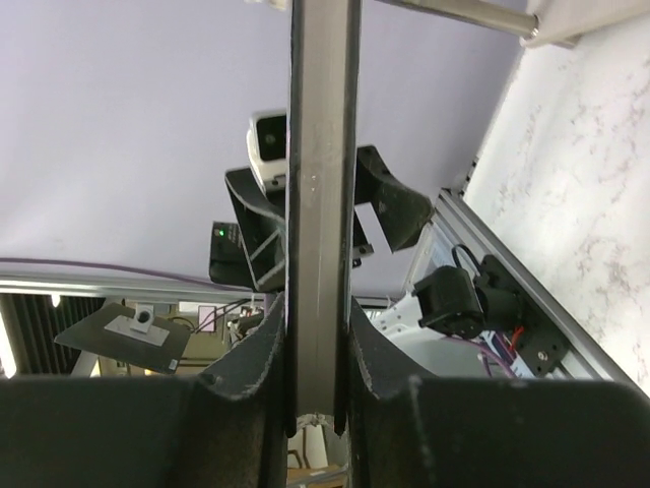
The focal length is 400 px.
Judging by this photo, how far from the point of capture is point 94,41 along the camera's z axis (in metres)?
0.580

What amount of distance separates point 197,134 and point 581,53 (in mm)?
575

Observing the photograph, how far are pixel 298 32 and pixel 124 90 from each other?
645 millimetres

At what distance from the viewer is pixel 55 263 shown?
30.73 inches

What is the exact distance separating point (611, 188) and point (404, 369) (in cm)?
48.8

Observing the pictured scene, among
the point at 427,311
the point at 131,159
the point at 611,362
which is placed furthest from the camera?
the point at 131,159

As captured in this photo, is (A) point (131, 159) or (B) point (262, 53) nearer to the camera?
(B) point (262, 53)

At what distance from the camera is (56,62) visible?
58.7cm

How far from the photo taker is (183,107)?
2.130ft

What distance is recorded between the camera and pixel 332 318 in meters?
0.101

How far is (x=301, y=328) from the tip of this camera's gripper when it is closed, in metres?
0.047

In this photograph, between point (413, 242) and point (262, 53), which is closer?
point (413, 242)

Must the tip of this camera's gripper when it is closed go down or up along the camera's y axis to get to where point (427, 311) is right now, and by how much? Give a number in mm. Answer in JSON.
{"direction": "down", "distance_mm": 67}

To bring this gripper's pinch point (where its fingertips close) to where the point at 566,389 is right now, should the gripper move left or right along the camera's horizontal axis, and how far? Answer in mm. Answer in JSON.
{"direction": "right", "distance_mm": 23}

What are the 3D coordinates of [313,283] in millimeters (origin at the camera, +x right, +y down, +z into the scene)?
(-2, 10, 100)

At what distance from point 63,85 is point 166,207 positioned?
248 mm

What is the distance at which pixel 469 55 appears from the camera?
671 mm

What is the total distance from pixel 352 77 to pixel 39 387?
8.6cm

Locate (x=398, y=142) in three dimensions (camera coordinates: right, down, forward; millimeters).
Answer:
(142, -191, 742)

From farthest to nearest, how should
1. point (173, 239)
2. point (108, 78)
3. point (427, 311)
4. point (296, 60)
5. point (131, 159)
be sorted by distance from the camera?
1. point (173, 239)
2. point (131, 159)
3. point (108, 78)
4. point (427, 311)
5. point (296, 60)

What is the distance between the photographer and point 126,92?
24.58 inches

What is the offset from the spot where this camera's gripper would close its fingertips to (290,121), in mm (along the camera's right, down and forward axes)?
(-6, -51, -53)

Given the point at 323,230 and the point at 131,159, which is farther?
the point at 131,159

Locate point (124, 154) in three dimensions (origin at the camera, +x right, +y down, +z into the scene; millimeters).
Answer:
(-342, -156, 679)

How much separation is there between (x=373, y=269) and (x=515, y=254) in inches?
14.16

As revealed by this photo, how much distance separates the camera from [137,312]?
0.825 meters

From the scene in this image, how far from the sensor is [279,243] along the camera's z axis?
277 mm
